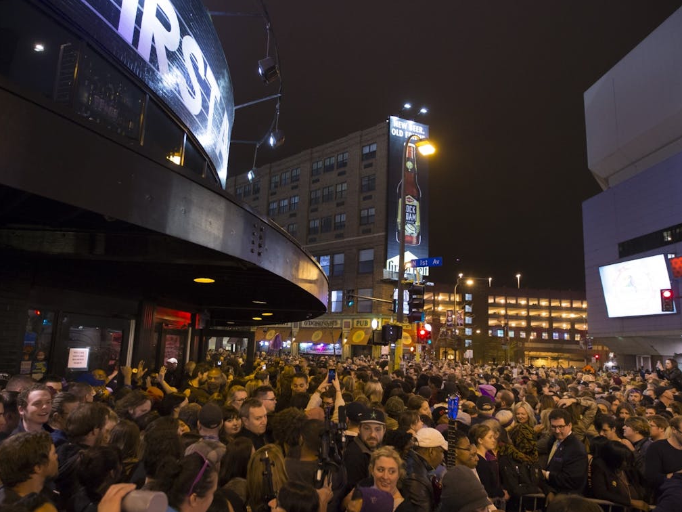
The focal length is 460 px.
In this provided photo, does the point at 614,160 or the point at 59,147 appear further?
the point at 614,160

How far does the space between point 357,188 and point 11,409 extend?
51118 mm

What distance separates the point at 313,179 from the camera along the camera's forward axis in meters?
59.6

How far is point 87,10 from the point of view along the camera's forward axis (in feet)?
24.9

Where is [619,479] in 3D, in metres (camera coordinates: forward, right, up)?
(5.87, 3.53, -2.85)

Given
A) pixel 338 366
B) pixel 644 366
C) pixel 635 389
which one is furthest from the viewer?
pixel 644 366

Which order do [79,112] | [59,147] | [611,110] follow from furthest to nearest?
[611,110]
[79,112]
[59,147]

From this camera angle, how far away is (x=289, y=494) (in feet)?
9.82

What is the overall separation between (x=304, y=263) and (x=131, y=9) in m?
5.76

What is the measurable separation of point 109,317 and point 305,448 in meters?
8.75

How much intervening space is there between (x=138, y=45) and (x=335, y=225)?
47456 mm

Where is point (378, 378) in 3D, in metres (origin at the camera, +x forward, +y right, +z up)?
(12.50, 1.00, -3.36)

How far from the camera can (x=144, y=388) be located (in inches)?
386

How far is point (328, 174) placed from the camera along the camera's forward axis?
2282 inches

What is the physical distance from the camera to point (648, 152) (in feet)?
164

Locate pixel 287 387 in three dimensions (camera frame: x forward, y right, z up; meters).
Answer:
(9.89, -1.18, -2.87)

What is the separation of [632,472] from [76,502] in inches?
269

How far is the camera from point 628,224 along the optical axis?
46.5 metres

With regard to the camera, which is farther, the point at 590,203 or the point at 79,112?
the point at 590,203

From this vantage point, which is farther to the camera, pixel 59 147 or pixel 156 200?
pixel 156 200

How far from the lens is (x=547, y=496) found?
584 cm

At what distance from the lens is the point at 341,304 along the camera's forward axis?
5365 centimetres

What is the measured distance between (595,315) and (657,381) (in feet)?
114
